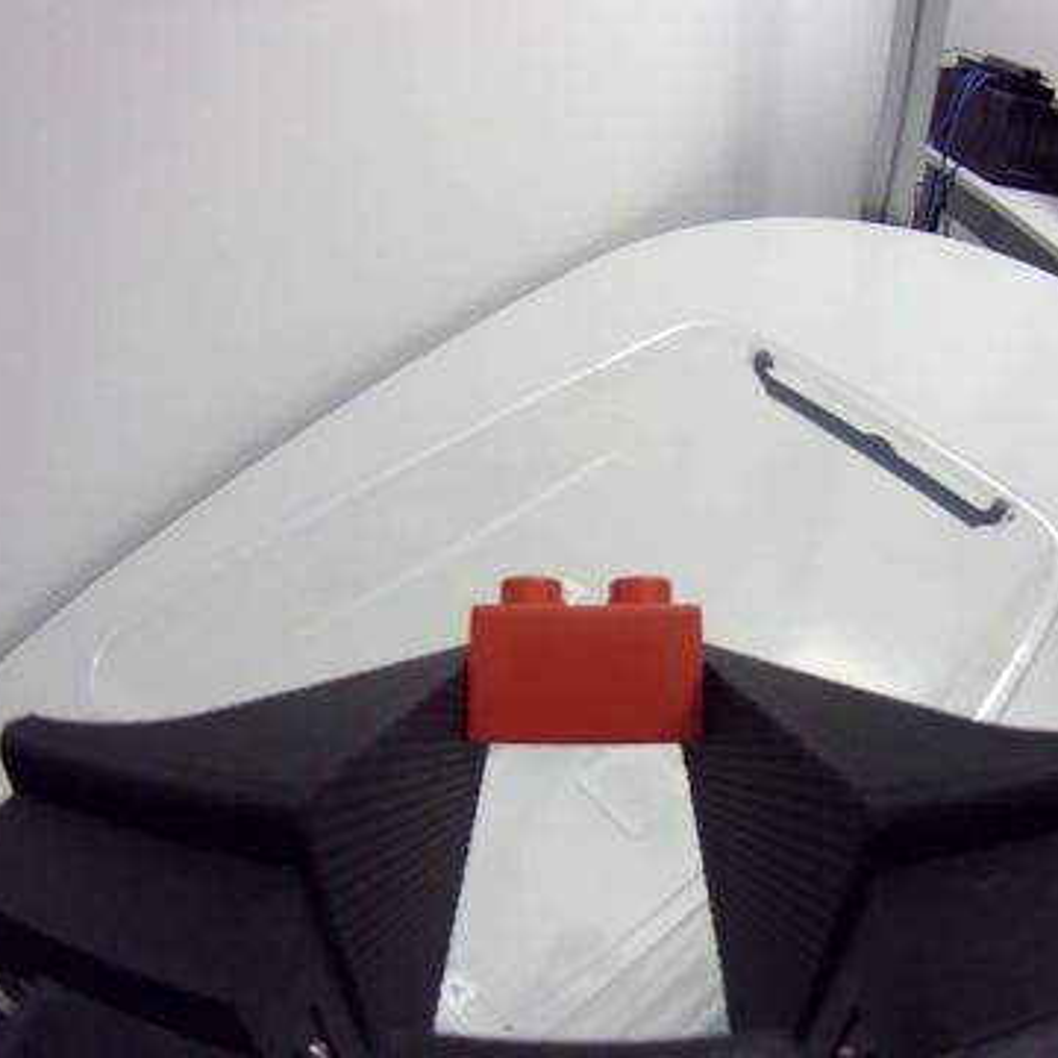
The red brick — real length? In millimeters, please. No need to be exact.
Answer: 33
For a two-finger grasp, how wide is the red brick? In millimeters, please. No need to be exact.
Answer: 20
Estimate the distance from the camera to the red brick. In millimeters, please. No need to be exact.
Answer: 89
